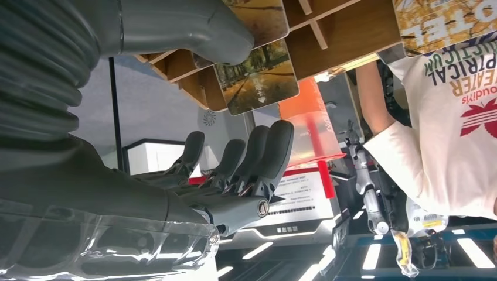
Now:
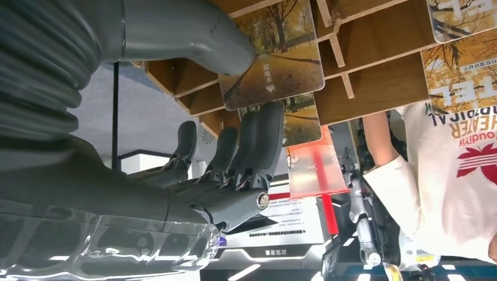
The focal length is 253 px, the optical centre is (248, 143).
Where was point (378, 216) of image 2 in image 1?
[384, 186]
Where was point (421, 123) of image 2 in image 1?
[421, 84]
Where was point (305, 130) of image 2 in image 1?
[282, 87]
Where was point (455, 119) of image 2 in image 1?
[456, 76]
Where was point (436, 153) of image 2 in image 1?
[437, 116]
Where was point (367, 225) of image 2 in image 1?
[374, 196]
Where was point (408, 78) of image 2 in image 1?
[381, 22]
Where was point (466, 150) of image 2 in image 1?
[470, 107]
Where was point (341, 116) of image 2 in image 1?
[317, 69]
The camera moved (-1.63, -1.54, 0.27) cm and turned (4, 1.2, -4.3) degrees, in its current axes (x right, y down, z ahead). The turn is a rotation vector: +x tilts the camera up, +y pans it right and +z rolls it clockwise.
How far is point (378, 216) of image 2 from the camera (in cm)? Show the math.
Match in image 1: (384, 186)
Lens distortion: small
Corrected for the turn = (384, 186) rotated by (-4, -1.2, 4.3) degrees = (375, 214)
Parallax in x = 375 - 378 = -3 px, too small to triangulate
Depth by eye ~ 174.5 cm
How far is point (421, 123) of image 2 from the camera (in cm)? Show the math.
Match in image 1: (421, 84)
Lens distortion: small
Corrected for the turn = (421, 84) rotated by (-4, -1.2, 4.3) degrees = (415, 116)
Parallax in y = 116 - 123 = -7 px, too small to triangulate
Depth by eye ~ 70.1 cm
